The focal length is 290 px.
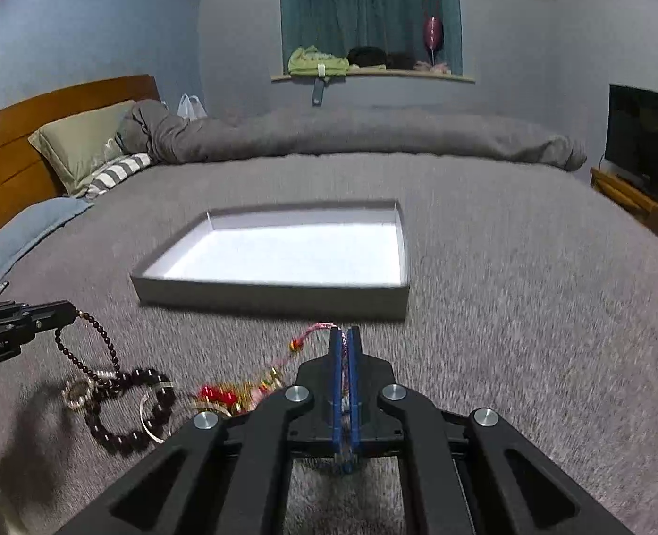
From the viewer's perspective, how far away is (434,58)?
2.073 m

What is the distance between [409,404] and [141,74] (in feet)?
7.138

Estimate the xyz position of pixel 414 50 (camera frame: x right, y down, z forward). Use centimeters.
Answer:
(78.3, -206.6, 210.7)

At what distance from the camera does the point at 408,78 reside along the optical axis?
6.038ft

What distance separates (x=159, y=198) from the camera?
633 mm

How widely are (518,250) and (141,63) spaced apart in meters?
2.202

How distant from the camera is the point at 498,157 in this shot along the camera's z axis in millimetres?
695

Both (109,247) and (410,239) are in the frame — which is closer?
(410,239)

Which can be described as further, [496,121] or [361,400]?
[496,121]

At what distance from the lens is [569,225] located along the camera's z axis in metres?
0.348

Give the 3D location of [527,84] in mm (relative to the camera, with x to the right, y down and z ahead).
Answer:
(1596, -1500, 1596)

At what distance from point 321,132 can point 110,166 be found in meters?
0.888

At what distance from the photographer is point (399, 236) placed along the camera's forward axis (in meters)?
0.335

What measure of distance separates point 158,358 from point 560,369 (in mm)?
322

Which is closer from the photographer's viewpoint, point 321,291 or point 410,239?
point 321,291

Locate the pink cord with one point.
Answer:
[296, 344]

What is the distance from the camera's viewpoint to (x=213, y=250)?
1.239 ft

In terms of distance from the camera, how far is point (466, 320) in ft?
0.715
